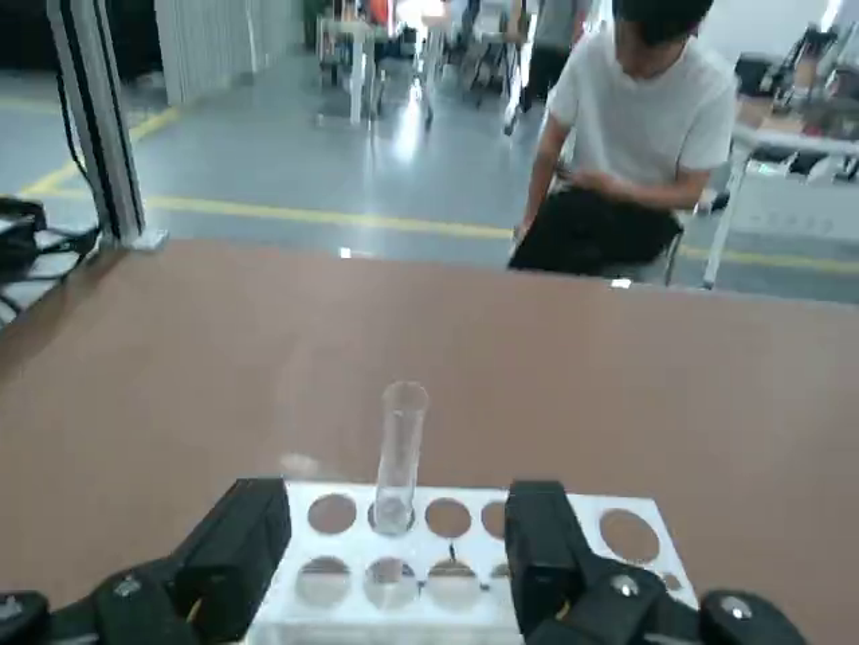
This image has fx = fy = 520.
**how wide the test tube is? (in cm) Answer in JSON.**
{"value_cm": 1.7}

**Find the real distance, not the image one, between the white shirt located at (632, 128) and the rack located at (611, 532). (in cm) Answer in JSON.**
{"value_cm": 131.8}

**In this image, which is closer: the rack or the test tube? Answer in JSON.**
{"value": "test tube"}

